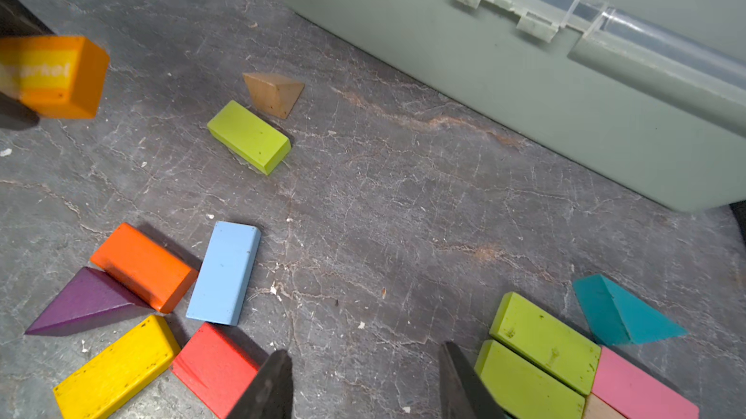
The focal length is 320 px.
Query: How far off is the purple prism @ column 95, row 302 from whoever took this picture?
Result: 18.6 cm
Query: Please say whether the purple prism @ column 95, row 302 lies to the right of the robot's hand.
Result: nope
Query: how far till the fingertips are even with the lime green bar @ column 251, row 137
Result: 17.6 cm
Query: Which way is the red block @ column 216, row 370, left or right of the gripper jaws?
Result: left
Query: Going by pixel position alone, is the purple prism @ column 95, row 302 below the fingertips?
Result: nope
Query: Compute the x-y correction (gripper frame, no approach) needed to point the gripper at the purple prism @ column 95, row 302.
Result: left 15.6 cm / down 4.8 cm
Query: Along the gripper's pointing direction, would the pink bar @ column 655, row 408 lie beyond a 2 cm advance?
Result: yep
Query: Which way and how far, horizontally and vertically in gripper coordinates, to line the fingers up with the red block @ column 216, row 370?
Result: left 8.7 cm / down 8.3 cm
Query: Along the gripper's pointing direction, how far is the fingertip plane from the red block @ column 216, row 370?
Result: 6.2 cm
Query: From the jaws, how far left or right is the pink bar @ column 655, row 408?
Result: right 17.3 cm
